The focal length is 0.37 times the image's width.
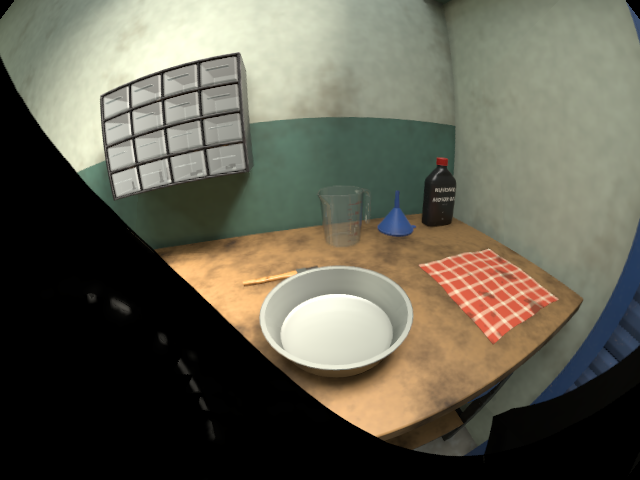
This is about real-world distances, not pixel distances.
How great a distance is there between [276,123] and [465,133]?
0.674 meters

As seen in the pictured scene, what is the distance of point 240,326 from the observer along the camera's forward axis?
369 mm

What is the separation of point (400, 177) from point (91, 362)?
854 mm

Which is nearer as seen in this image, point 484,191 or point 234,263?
point 234,263

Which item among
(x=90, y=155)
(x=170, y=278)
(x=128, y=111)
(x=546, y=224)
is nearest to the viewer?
(x=170, y=278)

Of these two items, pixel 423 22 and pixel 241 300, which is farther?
pixel 423 22

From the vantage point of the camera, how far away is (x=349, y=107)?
25.48 inches

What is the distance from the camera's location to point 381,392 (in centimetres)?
24.5

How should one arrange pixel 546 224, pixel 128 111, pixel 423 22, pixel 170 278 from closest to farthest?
pixel 170 278, pixel 128 111, pixel 546 224, pixel 423 22

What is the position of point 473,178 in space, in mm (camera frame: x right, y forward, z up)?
(561, 709, 225)

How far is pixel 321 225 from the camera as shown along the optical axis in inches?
30.71

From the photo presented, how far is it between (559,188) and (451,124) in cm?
48.7

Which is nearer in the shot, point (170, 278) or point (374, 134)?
point (170, 278)

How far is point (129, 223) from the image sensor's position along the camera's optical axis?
630mm

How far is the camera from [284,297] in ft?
1.273

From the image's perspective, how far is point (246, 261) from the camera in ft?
1.906

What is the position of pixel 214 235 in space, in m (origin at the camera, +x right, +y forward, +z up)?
(-0.349, 0.722, 0.015)

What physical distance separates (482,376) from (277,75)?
2.728 feet

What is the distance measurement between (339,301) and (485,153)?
70.0cm

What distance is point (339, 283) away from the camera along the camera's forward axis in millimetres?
431

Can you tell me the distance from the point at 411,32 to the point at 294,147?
24.47 inches

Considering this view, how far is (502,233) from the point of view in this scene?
0.613m

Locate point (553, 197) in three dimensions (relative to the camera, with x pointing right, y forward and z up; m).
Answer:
(0.628, 0.398, 0.114)
